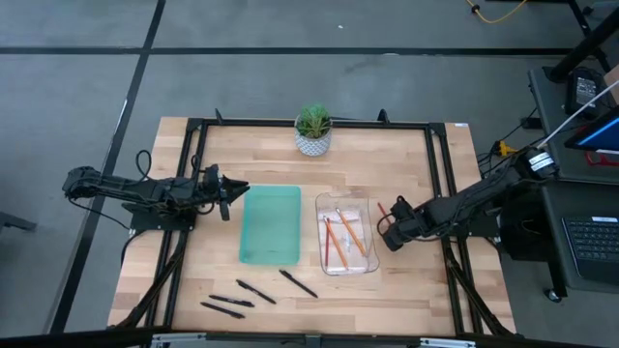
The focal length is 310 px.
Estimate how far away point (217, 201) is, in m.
0.893
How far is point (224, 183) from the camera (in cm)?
90.8
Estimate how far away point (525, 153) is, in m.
0.717
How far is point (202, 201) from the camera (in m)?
0.869
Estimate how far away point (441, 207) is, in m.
0.778
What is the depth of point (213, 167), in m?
0.922
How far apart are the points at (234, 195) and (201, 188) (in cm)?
9.6
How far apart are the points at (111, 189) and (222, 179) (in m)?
0.291
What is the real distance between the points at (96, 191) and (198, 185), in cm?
29.3
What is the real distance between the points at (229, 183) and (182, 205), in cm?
14.4
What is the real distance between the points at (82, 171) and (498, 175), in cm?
109.1
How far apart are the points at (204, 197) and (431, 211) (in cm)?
61.4
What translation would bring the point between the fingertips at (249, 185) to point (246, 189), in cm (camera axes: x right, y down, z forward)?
-0.6, 1.4, -1.1
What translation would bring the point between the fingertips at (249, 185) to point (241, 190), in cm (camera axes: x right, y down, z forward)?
-1.8, 1.6, -2.3
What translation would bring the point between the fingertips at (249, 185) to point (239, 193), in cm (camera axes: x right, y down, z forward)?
-2.5, 2.5, -1.9
